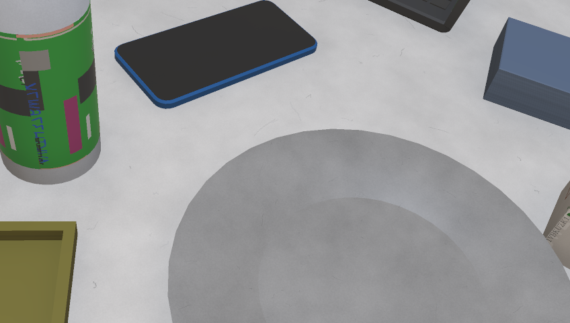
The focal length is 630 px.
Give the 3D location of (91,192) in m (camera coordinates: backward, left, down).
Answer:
(-0.405, 0.124, 0.020)

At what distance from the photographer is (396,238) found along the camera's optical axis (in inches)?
16.32

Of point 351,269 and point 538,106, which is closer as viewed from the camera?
point 351,269

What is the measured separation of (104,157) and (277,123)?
12.9cm

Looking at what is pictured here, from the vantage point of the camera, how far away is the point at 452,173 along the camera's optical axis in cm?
44.8

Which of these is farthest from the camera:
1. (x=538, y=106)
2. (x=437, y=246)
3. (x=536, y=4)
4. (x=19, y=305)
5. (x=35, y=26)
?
(x=536, y=4)

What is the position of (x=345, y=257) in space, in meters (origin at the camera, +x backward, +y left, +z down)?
(-0.398, -0.038, 0.060)

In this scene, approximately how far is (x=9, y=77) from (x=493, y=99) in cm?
37.7

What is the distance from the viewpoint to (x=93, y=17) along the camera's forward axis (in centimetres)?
52.4

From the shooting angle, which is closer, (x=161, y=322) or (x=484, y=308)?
(x=161, y=322)

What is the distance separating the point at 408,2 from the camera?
0.60 metres

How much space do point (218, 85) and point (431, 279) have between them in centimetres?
21.3

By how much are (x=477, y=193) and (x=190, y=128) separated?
209 millimetres

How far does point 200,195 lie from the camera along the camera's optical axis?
39.6 centimetres

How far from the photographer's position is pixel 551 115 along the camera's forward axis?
1.716 ft

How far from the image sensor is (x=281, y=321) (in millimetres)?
360

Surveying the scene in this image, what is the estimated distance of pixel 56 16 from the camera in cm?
31.8

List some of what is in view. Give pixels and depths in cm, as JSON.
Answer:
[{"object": "phone", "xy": [213, 52], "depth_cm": 50.6}]
